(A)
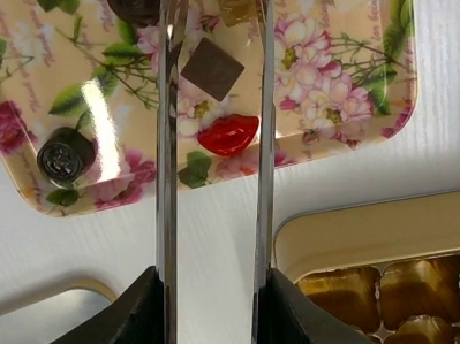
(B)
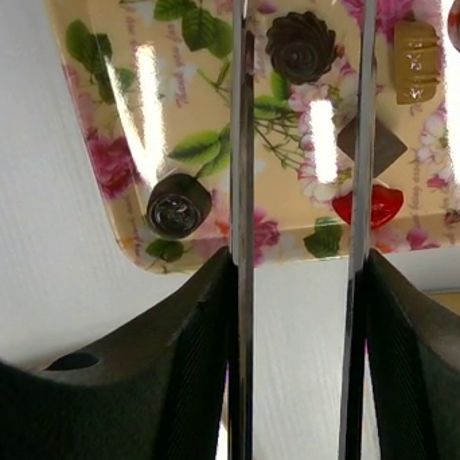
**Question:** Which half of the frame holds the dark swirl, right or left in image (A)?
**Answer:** left

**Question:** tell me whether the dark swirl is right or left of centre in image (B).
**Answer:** right

